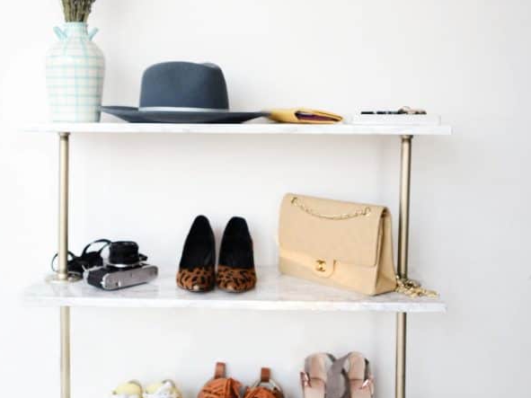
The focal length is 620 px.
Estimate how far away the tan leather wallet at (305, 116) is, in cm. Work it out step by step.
Edges: (268, 116), (342, 116)
Actual size ≈ 18.9 cm
Size in the image = 342 - 268 = 74 px
Distance from the camera = focal length · actual size / size in the image = 620 · 18.9 / 74 = 158.4 cm
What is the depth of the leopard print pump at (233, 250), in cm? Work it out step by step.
Edges: (236, 216), (236, 293)
Actual size ≈ 20.6 cm
Size in the image = 293 - 216 = 77 px
Distance from the camera = focal length · actual size / size in the image = 620 · 20.6 / 77 = 165.9 cm
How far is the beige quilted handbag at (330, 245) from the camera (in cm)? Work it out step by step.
Edges: (278, 245), (393, 245)
Actual size ≈ 30.1 cm
Size in the image = 393 - 278 = 115 px
Distance from the camera = focal length · actual size / size in the image = 620 · 30.1 / 115 = 162.3 cm
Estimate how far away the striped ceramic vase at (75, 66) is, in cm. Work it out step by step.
Edges: (74, 22), (74, 123)
Actual size ≈ 25.9 cm
Size in the image = 123 - 22 = 101 px
Distance from the camera = focal length · actual size / size in the image = 620 · 25.9 / 101 = 159.0 cm
